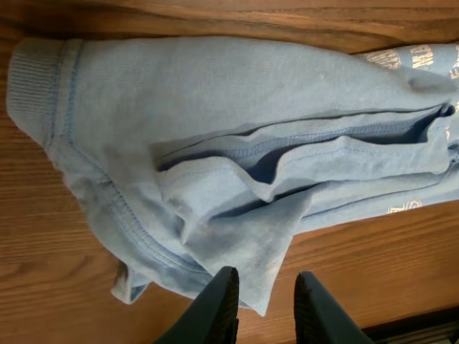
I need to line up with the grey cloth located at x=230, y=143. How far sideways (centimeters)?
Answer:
left by 2.0 centimeters
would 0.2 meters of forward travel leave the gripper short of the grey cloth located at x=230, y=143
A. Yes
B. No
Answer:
B
